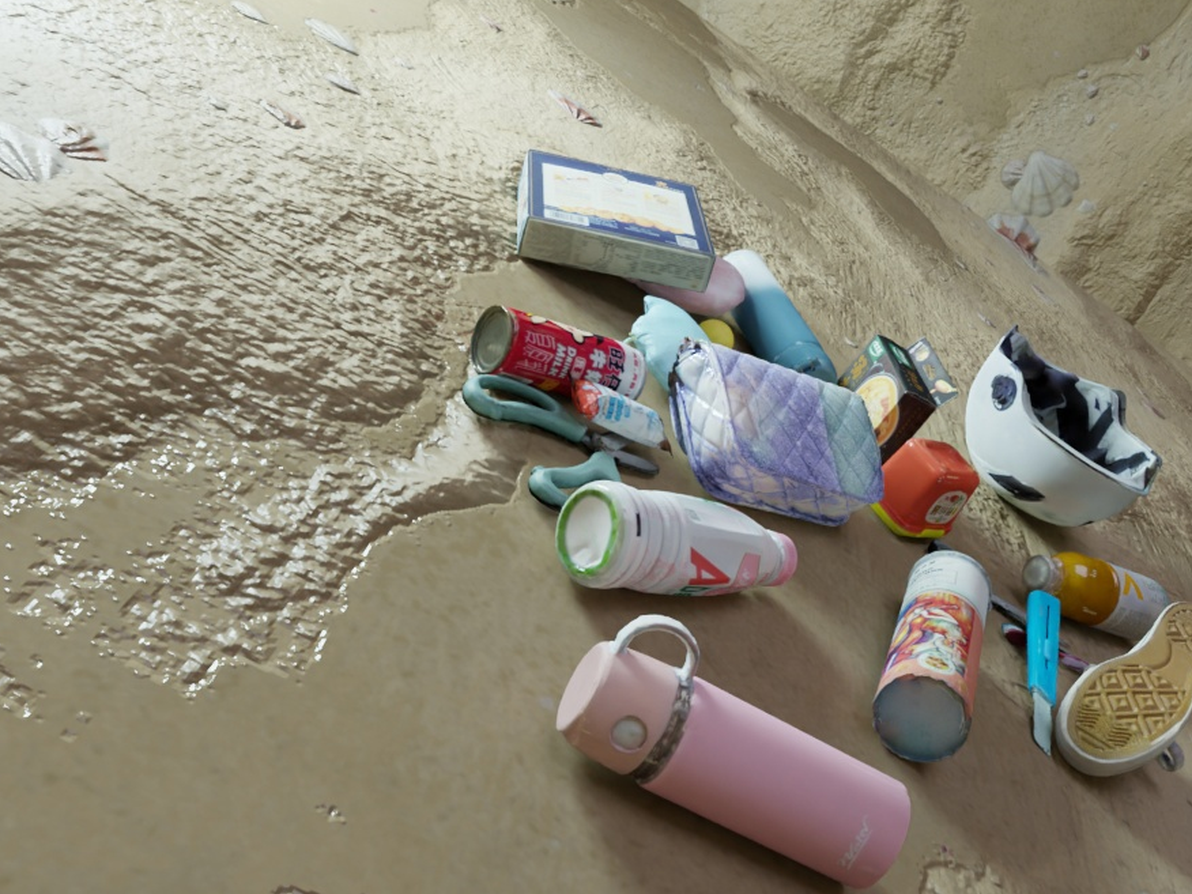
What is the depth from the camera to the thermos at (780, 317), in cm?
131.6
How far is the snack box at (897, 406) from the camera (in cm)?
124.2
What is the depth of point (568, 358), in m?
0.938
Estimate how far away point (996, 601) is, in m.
1.169
